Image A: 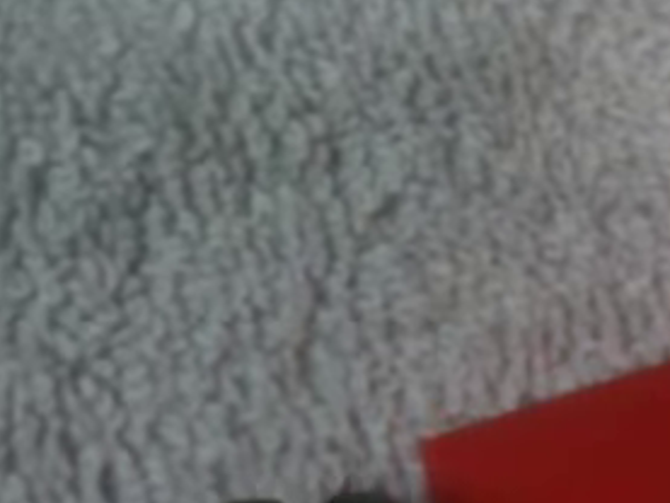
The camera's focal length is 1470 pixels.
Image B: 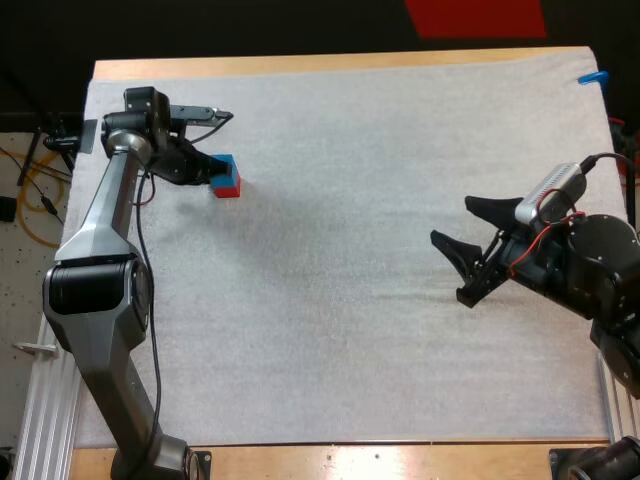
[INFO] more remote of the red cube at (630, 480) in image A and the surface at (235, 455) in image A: The surface at (235, 455) in image A
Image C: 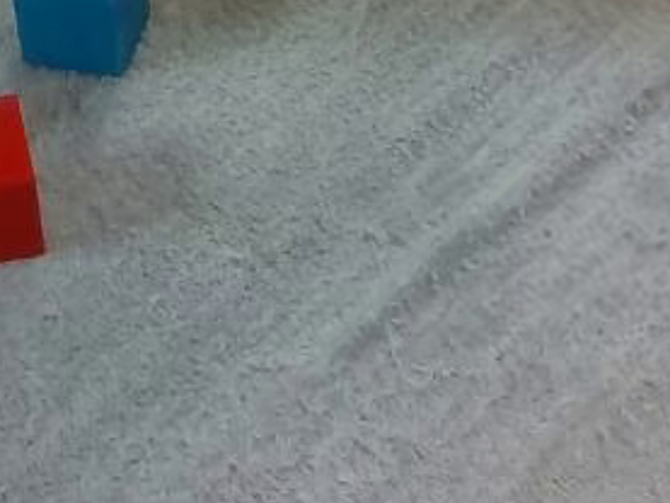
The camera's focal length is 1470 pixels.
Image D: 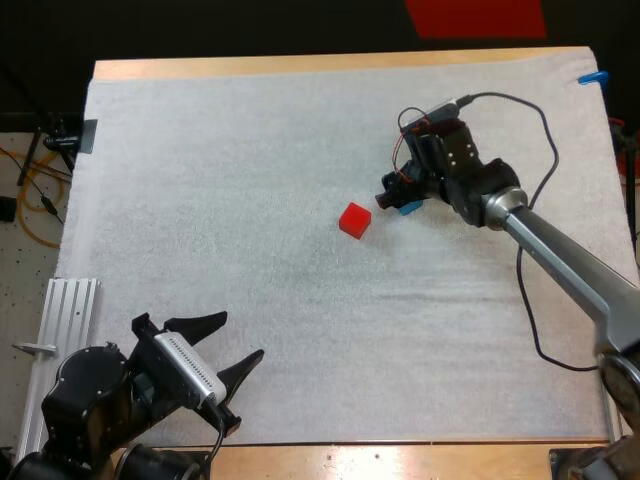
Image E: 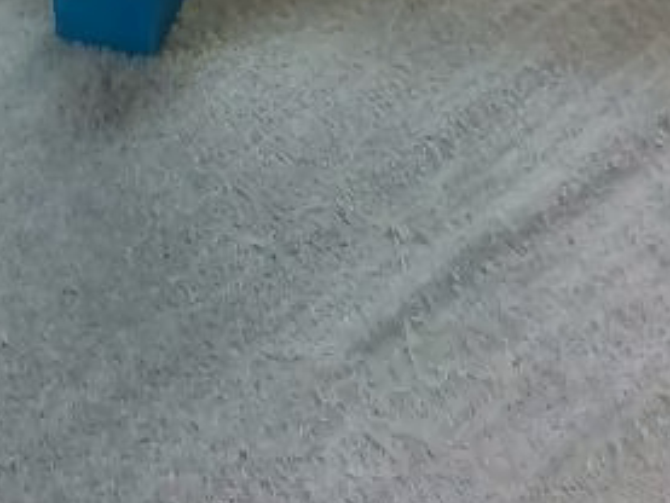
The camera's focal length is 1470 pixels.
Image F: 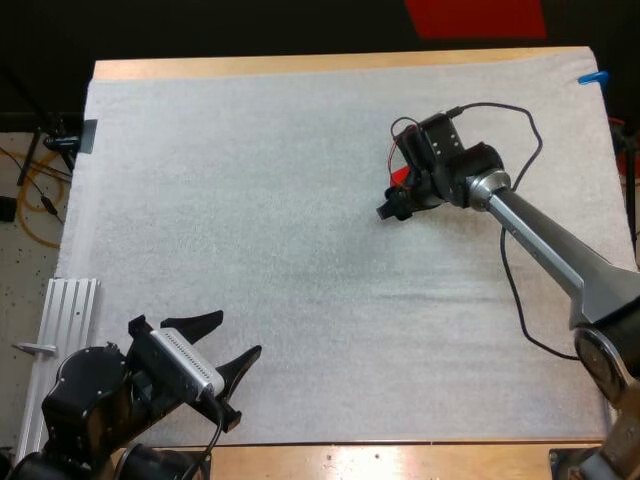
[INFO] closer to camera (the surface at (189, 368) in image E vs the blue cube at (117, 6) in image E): The surface at (189, 368) in image E
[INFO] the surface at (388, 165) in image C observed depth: 20.3 inches
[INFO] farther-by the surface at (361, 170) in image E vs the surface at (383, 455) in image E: 2.8 inches
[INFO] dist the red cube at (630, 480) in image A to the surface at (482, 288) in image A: 1.1 inches
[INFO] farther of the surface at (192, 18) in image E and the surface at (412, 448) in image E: The surface at (192, 18) in image E
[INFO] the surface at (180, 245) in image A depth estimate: 4.9 inches
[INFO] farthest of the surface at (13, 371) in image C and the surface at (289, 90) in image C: The surface at (289, 90) in image C
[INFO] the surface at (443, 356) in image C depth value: 18.2 inches
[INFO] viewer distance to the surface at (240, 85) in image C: 21.2 inches
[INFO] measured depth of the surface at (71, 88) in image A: 4.8 inches
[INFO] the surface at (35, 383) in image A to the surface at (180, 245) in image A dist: 0.7 inches
